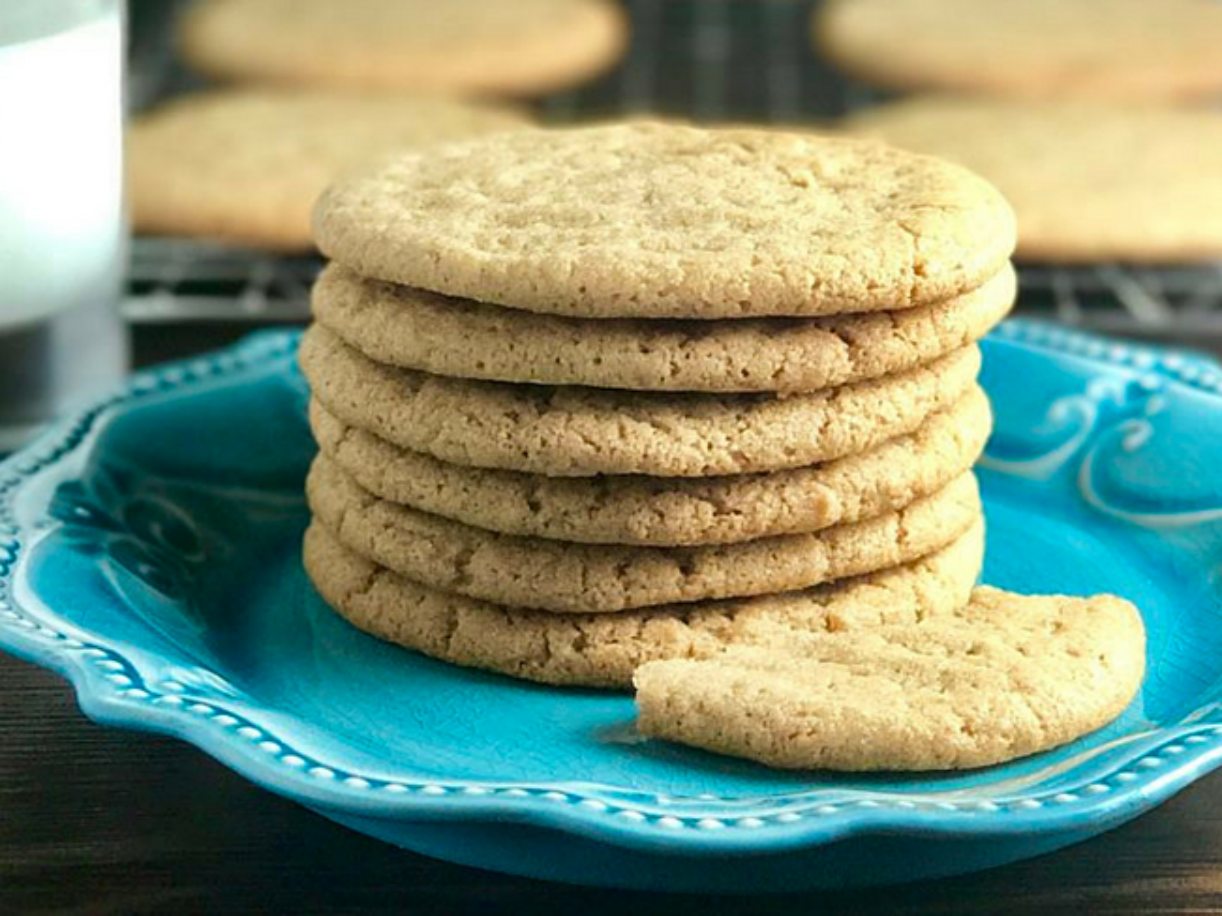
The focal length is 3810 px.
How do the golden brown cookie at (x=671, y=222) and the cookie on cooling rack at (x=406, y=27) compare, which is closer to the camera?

The golden brown cookie.

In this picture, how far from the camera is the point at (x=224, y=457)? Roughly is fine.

19 inches.

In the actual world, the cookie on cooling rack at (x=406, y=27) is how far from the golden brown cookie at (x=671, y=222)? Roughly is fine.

11 inches.

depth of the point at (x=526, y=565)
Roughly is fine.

17 inches.

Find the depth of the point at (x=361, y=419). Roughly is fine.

17 inches.

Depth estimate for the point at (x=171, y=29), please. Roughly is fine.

28 inches.

